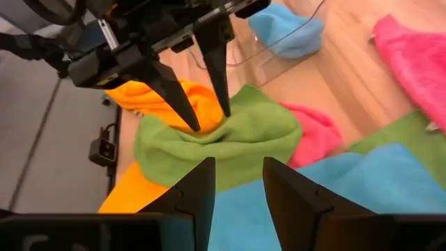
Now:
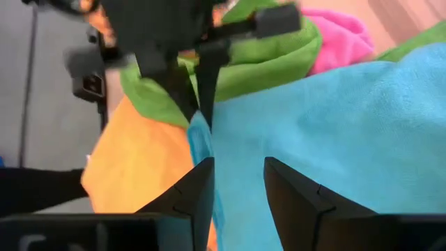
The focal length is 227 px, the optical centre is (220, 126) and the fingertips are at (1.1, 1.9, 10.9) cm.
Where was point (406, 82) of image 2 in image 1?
[374, 172]
